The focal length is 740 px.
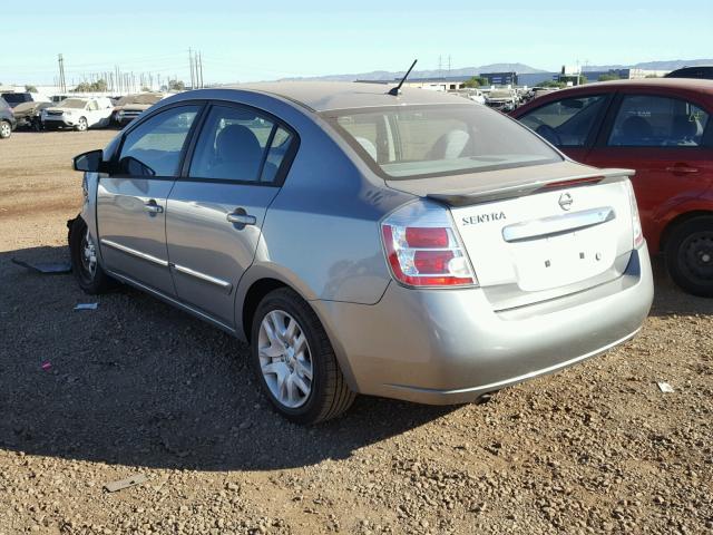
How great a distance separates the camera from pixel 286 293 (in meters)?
3.70

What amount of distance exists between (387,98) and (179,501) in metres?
2.44

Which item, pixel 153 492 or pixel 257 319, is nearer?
pixel 153 492

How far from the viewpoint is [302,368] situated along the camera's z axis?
3.72 meters

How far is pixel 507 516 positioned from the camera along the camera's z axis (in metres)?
3.04

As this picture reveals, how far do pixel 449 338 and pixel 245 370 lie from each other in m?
1.88

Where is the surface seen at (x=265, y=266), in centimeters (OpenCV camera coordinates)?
(-46, 0, 373)

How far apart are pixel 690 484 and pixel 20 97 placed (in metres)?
45.5

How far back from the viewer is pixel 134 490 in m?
3.28

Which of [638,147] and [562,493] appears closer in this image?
[562,493]

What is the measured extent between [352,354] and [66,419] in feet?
5.56

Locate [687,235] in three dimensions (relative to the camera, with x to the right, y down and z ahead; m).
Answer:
(2.63, -0.25, 5.86)

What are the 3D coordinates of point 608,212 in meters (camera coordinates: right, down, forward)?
(1.24, -0.27, 3.63)

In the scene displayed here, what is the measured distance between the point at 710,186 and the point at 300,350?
3.69 m

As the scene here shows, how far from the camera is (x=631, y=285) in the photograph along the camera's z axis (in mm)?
3699

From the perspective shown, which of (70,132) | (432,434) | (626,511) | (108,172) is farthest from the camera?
(70,132)

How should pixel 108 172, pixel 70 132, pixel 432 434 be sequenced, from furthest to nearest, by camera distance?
pixel 70 132, pixel 108 172, pixel 432 434

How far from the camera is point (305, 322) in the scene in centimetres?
356

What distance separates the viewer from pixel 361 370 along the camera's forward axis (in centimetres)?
336

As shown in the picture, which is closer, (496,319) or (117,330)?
(496,319)

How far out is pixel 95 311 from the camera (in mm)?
5719

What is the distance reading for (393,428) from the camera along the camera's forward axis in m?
3.82

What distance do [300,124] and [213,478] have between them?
180 cm
